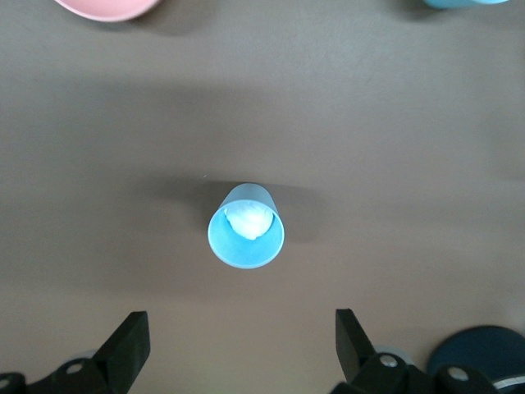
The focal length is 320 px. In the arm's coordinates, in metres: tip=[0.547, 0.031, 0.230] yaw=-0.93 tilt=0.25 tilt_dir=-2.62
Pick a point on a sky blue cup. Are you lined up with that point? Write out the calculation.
Sky blue cup: pixel (239, 252)
Going straight down, the gripper lands at: (256, 198)
Offset right in the image ~ -0.021 m
Offset up in the image ~ -0.069 m
Image right, in the arm's axes = (cos(yaw), sin(yaw)) = (cos(-0.93), sin(-0.93)) = (0.598, -0.802)
Image up, in the arm's axes = (-sin(yaw), cos(yaw)) = (0.802, 0.598)
Move = offset right * image right + offset up * image up = -0.021 * (0.598, -0.802) + (-0.069) * (0.802, 0.598) = (-0.068, -0.024) m
Target = tip + move = (0.547, 0.031) + (-0.068, -0.024) = (0.479, 0.007) m
Length of the move = sqrt((-0.068)**2 + (-0.024)**2) = 0.072 m
Lined up (within 0.02 m)? 0.072 >= 0.02, so no
